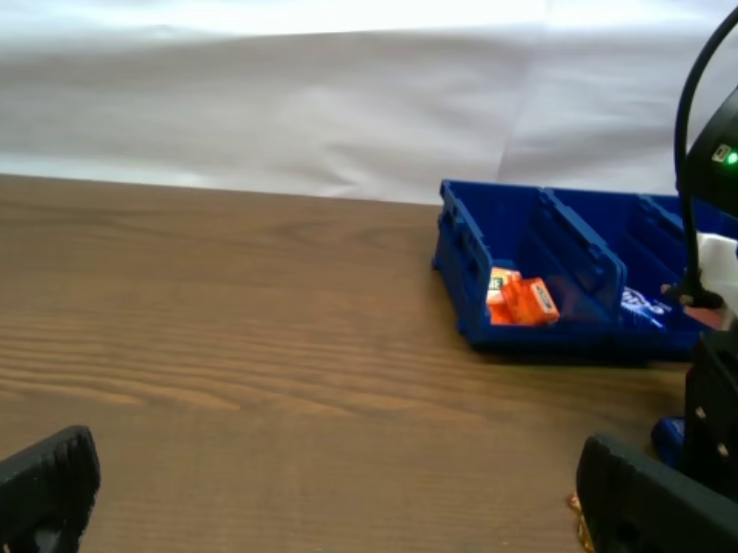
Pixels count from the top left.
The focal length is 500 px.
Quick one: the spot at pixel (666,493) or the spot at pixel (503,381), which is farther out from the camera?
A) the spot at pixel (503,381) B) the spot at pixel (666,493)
A
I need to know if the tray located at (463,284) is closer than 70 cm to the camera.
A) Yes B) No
A
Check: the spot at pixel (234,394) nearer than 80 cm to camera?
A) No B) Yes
B
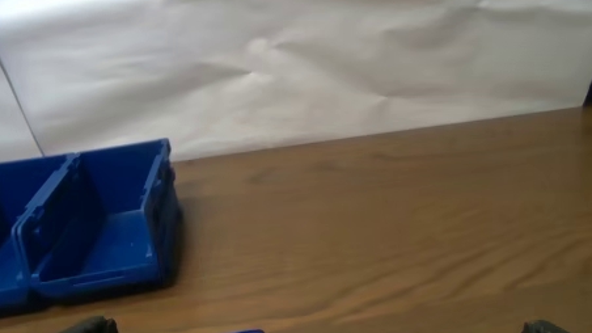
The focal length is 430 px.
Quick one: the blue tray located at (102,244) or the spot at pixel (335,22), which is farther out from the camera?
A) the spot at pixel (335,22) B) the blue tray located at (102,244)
A
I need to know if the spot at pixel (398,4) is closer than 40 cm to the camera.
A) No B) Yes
A
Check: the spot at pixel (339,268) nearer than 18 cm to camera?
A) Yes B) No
B
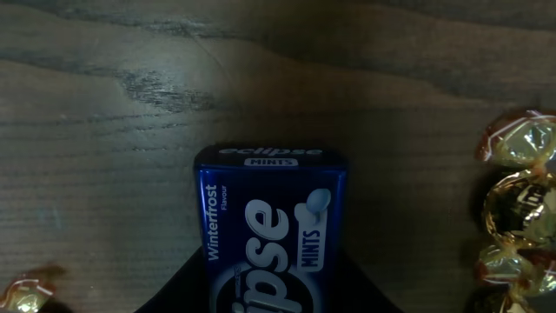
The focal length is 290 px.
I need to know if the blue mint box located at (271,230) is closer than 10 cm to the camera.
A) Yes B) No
A
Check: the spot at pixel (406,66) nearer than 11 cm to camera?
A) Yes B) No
A
